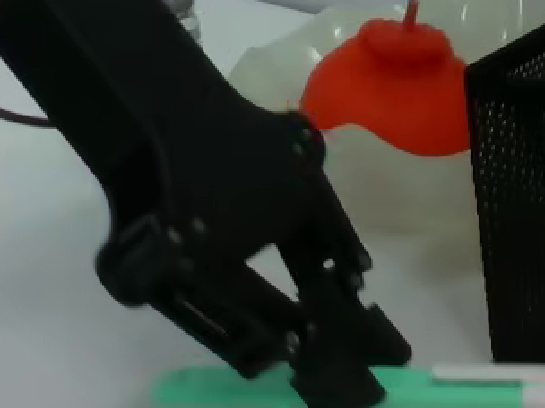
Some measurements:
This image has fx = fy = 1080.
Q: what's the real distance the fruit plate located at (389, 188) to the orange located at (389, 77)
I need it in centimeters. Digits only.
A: 7.0
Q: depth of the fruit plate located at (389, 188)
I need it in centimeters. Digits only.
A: 44.8
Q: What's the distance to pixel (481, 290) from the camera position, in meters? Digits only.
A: 0.423
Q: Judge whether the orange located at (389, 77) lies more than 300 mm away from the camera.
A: yes
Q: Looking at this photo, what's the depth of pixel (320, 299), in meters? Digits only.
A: 0.289
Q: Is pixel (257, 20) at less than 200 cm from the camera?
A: yes
